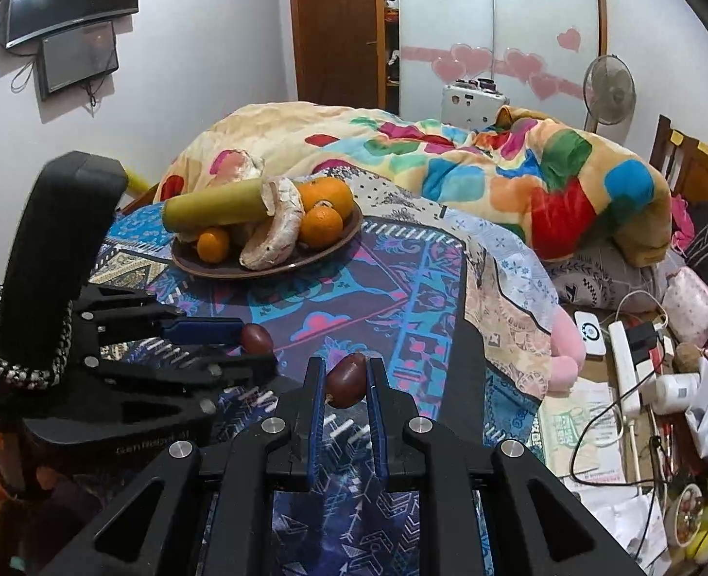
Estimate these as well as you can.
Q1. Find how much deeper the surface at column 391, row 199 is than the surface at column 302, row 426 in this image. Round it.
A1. 13 inches

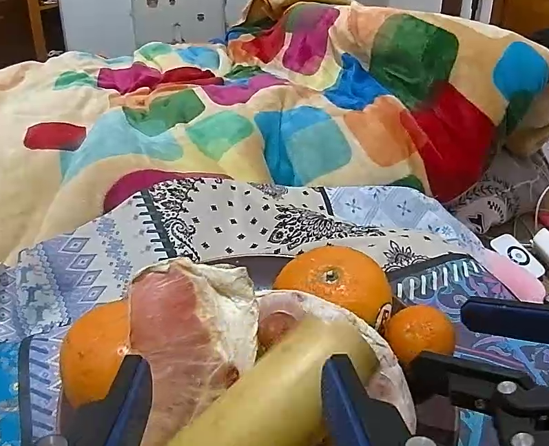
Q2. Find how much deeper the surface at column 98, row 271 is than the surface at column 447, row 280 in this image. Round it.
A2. 3 inches

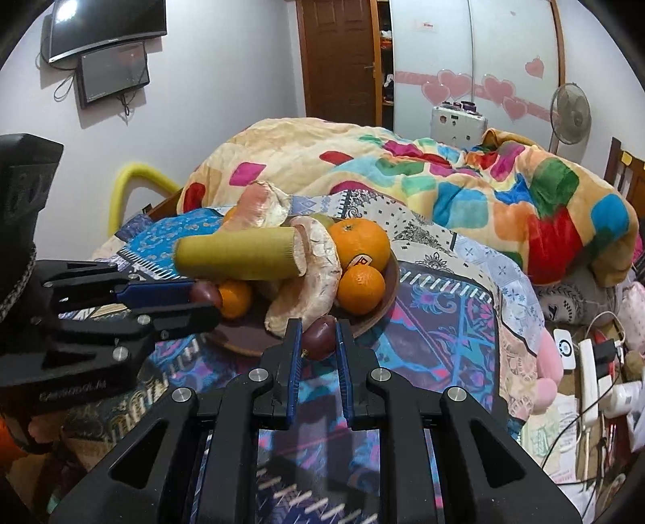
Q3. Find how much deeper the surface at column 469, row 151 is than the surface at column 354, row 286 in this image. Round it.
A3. 24 inches

